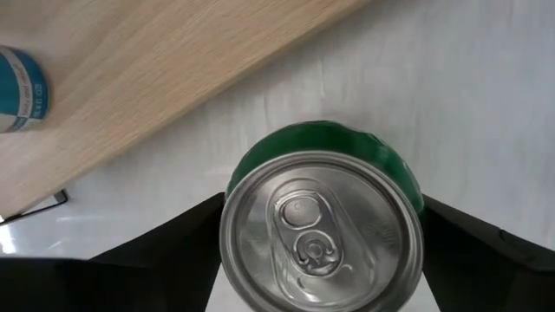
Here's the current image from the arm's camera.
Q1. I'm trying to figure out if the surface at [49, 125] or the surface at [163, 161] is closer to the camera. Which? Answer in a sentence.
A1. Depth-wise, of the surface at [49, 125] and the surface at [163, 161], the nearer is the surface at [49, 125].

Q2. How much distance separates the camera from the surface at [374, 66]? Tell me briefly.
A2. The surface at [374, 66] sits 174 millimetres from the camera.

Q3. What distance separates the surface at [262, 38] from the camera? Answer in a sentence.
A3. The camera is separated from the surface at [262, 38] by 141 millimetres.

Q4. Looking at this photo, what's the depth of the surface at [255, 243]? Answer in a sentence.
A4. In this image, the depth of the surface at [255, 243] is roughly 82 millimetres.

Q5. Give the depth of the surface at [18, 17] relative to the camera. Answer in a sentence.
A5. The camera is separated from the surface at [18, 17] by 170 millimetres.

Q6. Roughly how far is the surface at [163, 161] from the surface at [262, 38] in the actual scene? Answer in a sentence.
A6. distance from the surface at [163, 161] to the surface at [262, 38] is roughly 126 millimetres

